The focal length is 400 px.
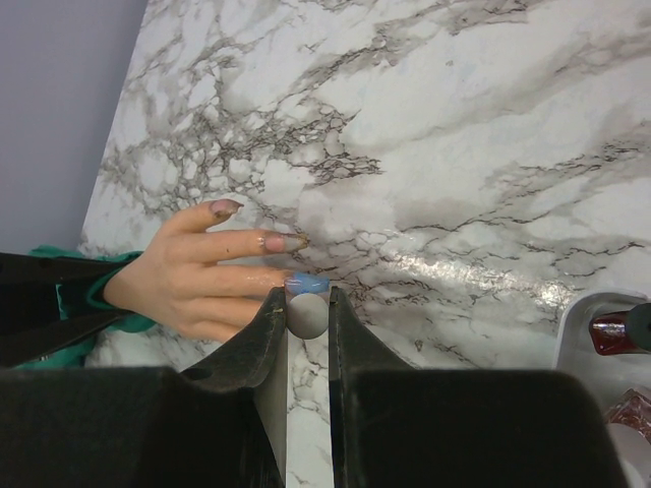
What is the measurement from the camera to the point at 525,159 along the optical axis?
0.215m

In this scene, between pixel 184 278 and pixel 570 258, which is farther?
pixel 184 278

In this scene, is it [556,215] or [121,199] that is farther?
[121,199]

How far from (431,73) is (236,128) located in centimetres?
21.2

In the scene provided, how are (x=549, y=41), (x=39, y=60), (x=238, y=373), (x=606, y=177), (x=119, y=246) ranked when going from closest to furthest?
(x=238, y=373) → (x=606, y=177) → (x=549, y=41) → (x=119, y=246) → (x=39, y=60)

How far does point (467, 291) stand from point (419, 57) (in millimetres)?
164

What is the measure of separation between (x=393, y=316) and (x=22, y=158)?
637 mm

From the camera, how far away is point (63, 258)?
0.298m

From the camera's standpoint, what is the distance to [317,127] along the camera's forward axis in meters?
0.325

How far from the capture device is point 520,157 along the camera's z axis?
217 millimetres

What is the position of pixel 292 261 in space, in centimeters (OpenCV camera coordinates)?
(-2.8, 1.2, 31.4)

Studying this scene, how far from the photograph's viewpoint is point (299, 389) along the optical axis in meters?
0.285

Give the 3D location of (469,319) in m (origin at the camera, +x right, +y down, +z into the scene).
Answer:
(0.077, 0.040, 0.218)

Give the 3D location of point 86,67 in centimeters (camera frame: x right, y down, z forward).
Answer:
(-38.8, -28.7, 63.4)

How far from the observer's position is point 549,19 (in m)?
0.221

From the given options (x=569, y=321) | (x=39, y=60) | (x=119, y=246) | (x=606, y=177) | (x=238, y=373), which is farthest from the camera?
(x=39, y=60)

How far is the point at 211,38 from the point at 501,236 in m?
0.428

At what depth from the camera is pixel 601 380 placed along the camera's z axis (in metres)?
0.173

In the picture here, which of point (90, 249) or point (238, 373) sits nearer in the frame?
point (238, 373)

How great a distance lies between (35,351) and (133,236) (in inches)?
10.35

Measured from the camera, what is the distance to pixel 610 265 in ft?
0.595

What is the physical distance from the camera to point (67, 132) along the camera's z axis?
63.2 cm

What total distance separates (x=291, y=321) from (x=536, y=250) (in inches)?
5.45
